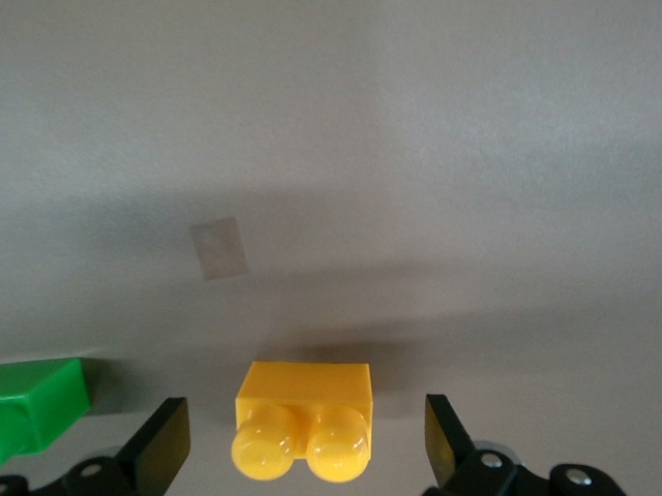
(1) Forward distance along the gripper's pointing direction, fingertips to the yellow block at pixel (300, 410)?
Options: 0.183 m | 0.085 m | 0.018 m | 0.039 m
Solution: 0.018 m
